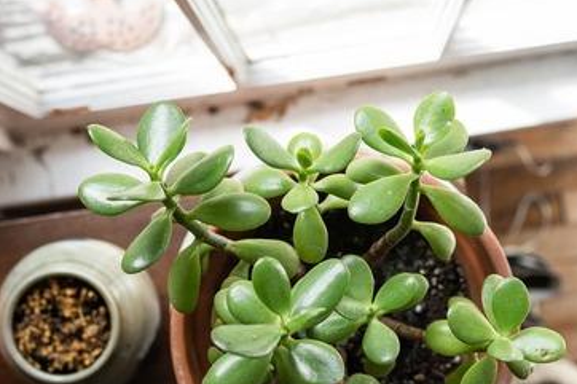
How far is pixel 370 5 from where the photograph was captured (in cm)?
101

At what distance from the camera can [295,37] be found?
1.02 meters

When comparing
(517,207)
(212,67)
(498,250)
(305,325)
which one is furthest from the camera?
(517,207)

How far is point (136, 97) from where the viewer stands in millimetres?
1025

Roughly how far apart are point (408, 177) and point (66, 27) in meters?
0.55

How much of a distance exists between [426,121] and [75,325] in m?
0.43

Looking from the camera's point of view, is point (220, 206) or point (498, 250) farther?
point (498, 250)

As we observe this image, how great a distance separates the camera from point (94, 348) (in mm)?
802

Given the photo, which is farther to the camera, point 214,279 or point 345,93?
point 345,93

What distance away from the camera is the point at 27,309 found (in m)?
0.80

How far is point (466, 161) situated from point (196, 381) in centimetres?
32

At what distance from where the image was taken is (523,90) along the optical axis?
110 cm

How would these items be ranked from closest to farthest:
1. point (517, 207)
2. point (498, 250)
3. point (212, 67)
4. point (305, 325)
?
1. point (305, 325)
2. point (498, 250)
3. point (212, 67)
4. point (517, 207)

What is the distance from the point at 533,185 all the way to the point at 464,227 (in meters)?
0.95

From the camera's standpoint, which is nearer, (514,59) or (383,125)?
(383,125)

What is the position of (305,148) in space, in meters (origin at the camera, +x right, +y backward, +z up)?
(0.01, -0.62, 0.03)

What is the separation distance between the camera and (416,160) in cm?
58

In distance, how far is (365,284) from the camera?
1.95ft

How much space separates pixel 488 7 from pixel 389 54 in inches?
5.4

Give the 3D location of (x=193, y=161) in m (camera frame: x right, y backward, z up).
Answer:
(-0.07, -0.58, 0.02)

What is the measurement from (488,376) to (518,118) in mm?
587

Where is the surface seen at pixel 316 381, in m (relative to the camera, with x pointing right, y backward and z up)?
(0.02, -0.53, -0.13)

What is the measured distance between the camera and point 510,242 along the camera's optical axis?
59.0 inches
